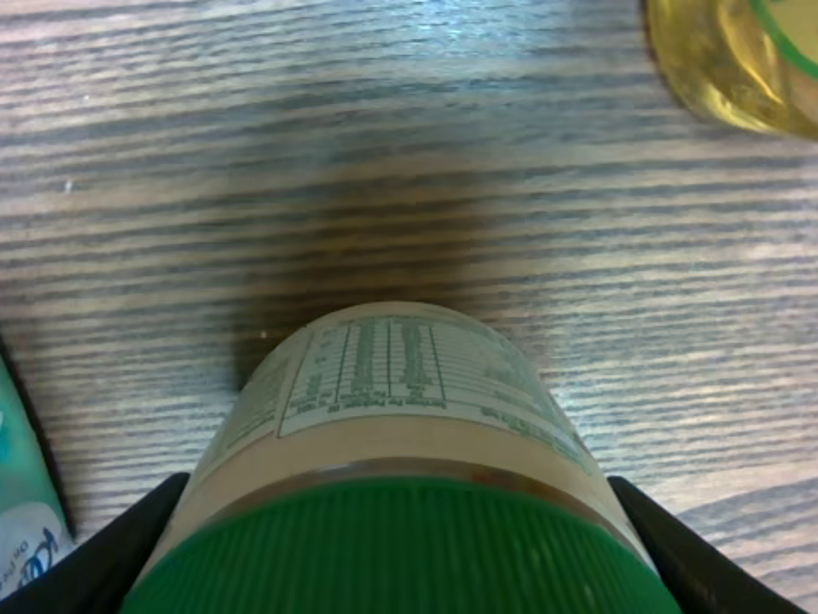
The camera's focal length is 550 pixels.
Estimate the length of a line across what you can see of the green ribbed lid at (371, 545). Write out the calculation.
True span: about 4.8 cm
Opposite edges: (179, 545), (622, 545)
Apparent span = 622 - 179 = 443 px
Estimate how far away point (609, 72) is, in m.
0.101
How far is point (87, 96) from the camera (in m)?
0.099
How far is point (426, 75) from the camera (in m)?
0.100
